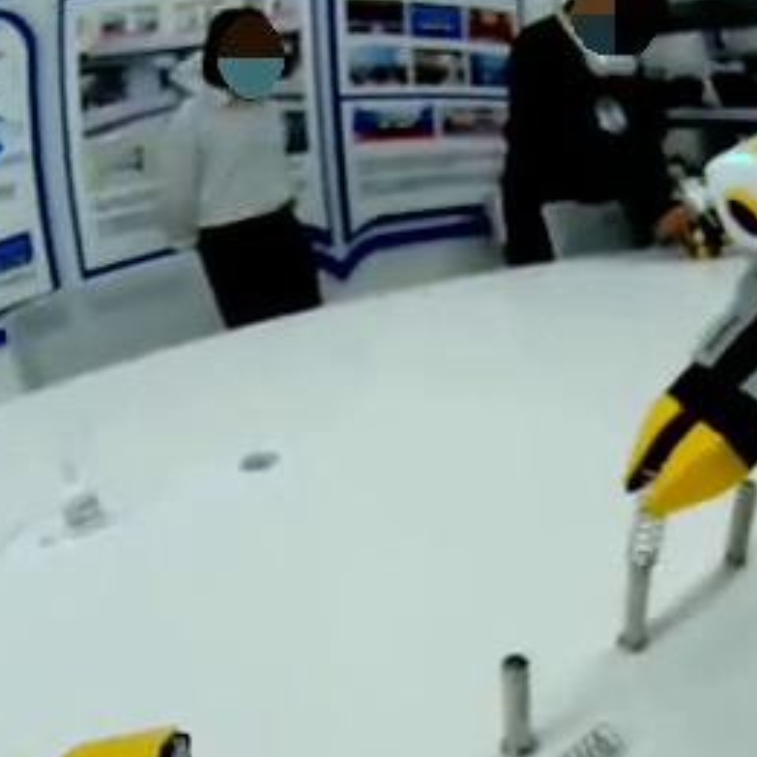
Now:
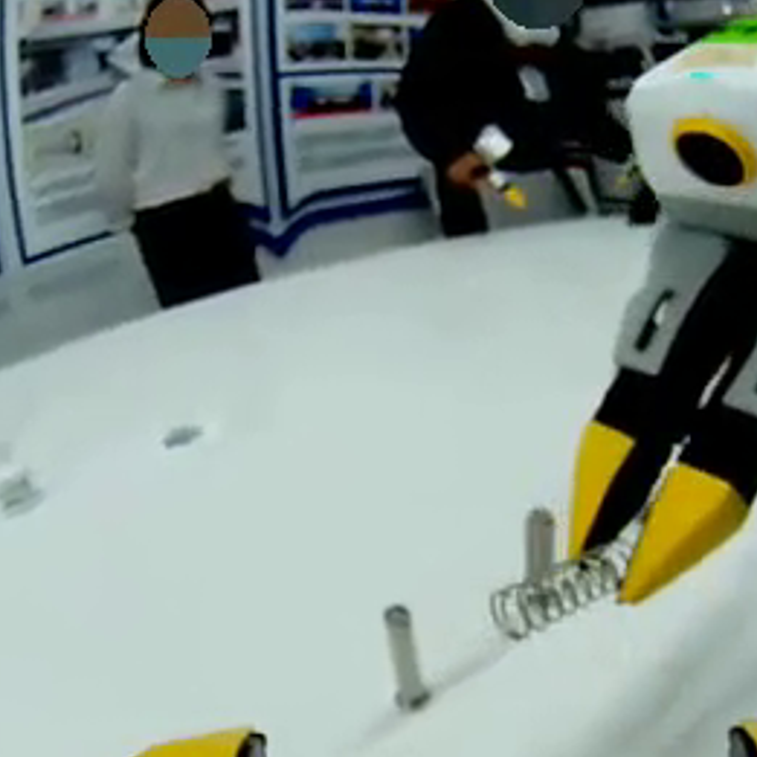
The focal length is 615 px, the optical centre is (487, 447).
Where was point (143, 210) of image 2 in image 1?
[207, 228]
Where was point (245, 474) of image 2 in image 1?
[326, 504]
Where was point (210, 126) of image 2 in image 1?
[274, 147]
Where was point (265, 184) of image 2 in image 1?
[327, 207]
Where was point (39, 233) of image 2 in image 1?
[99, 247]
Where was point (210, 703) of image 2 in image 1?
[298, 744]
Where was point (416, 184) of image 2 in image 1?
[478, 211]
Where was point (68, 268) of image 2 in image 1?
[129, 283]
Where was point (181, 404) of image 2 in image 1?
[254, 429]
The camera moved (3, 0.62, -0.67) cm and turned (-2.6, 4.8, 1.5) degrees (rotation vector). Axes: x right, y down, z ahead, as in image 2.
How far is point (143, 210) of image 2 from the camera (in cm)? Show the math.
Match in image 1: (207, 228)
Lens distortion: too large to triangulate
Estimated depth ≈ 144.1 cm
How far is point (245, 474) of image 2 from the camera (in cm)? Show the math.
Match in image 1: (326, 504)
Lens distortion: too large to triangulate
Estimated depth ≈ 46.7 cm
